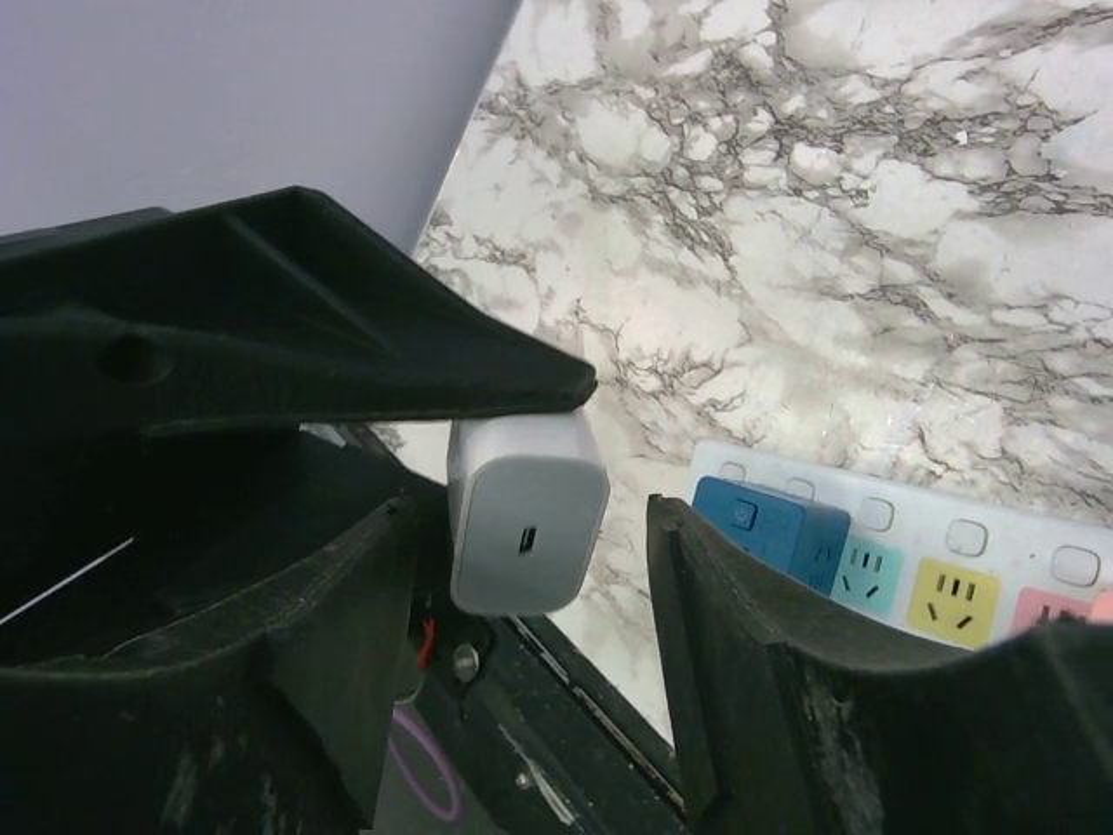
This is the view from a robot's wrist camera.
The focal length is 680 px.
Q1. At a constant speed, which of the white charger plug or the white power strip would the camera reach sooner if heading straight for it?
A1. the white charger plug

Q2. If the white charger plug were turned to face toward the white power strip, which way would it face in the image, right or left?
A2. right

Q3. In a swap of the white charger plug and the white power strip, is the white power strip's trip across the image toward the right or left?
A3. left

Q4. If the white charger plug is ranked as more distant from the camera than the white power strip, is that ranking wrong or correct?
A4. wrong

